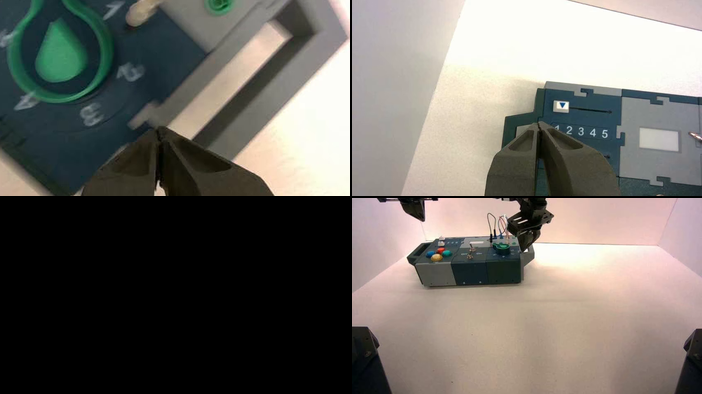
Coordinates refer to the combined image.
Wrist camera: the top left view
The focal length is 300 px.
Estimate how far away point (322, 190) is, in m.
0.236
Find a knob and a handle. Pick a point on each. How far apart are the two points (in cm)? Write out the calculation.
Knob: at (59, 55), depth ~ 13.9 cm
Handle: at (239, 73), depth ~ 22.6 cm
Gap across the image ~ 11.3 cm
Depth gap = 22.6 - 13.9 = 8.7 cm
Straight-line distance = sqrt(gap across the image**2 + depth gap**2) = sqrt(11.3**2 + 8.7**2) = 14.3 cm
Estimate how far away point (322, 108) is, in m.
0.232
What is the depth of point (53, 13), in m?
0.137
